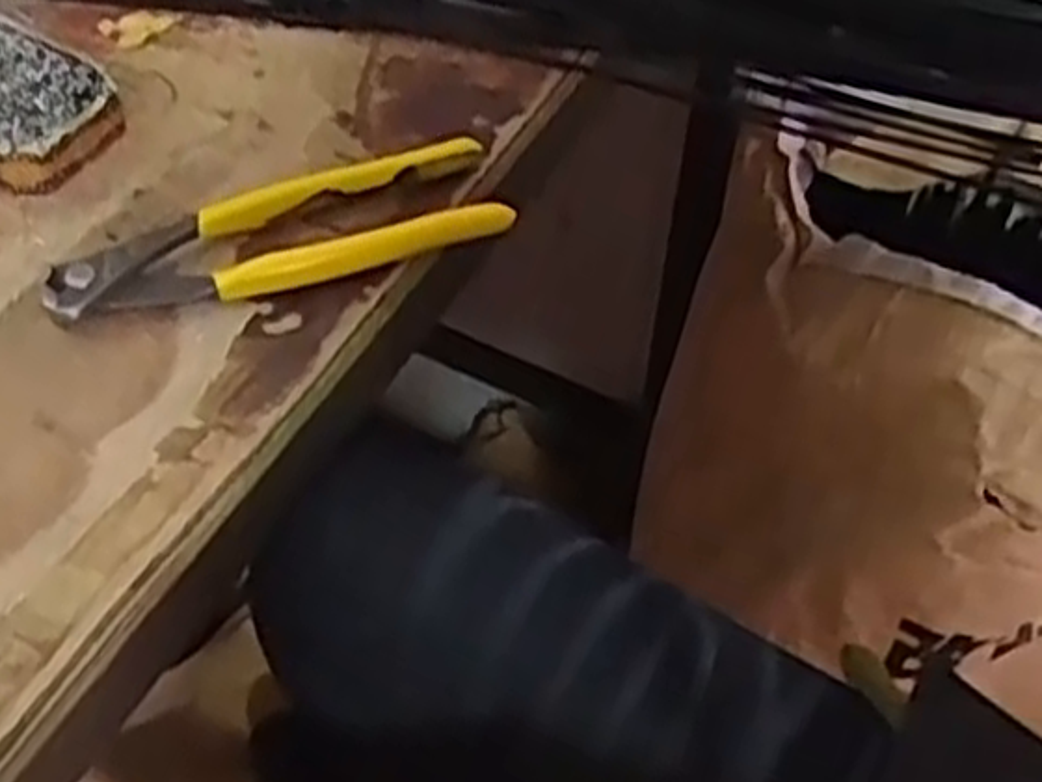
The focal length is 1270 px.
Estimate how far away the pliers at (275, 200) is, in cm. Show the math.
Edge pixels: (43, 300), (469, 136)
Actual size across the line of sight ~ 16.5 cm
Size in the image = sqrt((469 - 43)**2 + (300 - 136)**2) = 456 px
Distance = focal length * actual size / size in the image = 1270 * 16.5 / 456 = 46.0 cm
